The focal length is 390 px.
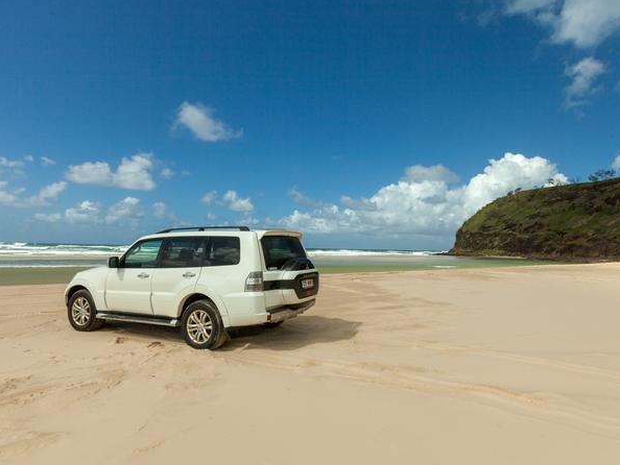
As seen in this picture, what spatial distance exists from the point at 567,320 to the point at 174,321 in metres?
8.49

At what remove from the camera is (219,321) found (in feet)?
20.8

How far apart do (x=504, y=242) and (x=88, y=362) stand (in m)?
75.0

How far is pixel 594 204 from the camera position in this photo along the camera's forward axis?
61024mm

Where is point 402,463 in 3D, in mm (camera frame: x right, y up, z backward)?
(726, -1818, -2988)

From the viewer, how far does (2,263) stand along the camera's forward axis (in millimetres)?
28732

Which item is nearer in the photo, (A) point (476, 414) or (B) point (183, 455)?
(B) point (183, 455)

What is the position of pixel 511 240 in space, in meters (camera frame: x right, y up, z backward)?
(36.42, -1.49, -68.45)

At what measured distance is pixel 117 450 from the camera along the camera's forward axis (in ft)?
10.6

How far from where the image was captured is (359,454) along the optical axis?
10.2 ft

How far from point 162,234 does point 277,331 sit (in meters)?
3.02

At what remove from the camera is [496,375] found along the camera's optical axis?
5068 mm

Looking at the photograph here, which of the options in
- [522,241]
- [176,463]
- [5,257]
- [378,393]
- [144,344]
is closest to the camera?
[176,463]

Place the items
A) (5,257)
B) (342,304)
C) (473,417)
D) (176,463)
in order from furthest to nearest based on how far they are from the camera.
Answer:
(5,257) → (342,304) → (473,417) → (176,463)

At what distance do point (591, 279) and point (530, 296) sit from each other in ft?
26.3

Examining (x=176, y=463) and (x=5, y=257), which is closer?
(x=176, y=463)

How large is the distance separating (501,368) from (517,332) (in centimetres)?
272

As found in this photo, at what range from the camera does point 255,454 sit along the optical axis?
3170 mm

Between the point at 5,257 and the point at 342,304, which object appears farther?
the point at 5,257

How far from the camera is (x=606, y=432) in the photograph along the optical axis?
345cm

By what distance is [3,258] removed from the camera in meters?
35.2

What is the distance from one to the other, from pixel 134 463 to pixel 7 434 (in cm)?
144

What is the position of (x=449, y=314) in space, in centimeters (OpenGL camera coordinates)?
(356, -211, -973)
